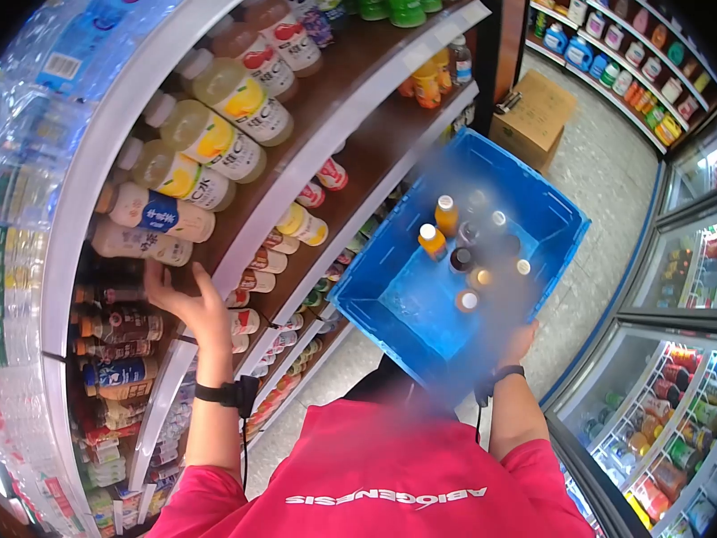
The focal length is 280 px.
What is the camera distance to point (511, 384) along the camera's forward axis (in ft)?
1.276

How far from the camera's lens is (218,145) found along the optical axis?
0.287 m

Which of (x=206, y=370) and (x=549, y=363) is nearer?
(x=206, y=370)

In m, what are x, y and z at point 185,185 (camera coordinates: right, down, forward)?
(-0.225, -0.115, 0.298)

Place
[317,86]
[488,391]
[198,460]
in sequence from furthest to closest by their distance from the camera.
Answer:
[488,391] > [317,86] > [198,460]

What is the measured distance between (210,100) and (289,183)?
0.560 ft

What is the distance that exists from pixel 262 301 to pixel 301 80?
21.87 inches

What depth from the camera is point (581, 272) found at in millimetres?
1114

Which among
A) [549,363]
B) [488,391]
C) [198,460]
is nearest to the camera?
[198,460]

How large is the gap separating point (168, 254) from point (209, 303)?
13.1 cm

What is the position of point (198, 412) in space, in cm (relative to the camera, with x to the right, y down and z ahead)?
(-22.9, 19.9, 30.5)

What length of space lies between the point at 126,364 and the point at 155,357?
0.075 m

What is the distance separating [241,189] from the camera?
0.394 meters

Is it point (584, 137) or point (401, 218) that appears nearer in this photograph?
point (401, 218)

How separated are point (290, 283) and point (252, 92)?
499 mm

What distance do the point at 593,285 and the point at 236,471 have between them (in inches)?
64.84

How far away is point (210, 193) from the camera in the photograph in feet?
1.127

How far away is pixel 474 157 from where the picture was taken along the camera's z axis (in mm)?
702

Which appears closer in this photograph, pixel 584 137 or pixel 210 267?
pixel 210 267

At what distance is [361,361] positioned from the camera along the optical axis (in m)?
1.405

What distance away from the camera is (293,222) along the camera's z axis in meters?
0.544

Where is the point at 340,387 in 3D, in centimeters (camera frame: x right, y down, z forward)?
(-10.2, 67.8, 147.6)

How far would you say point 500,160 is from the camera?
0.631 metres
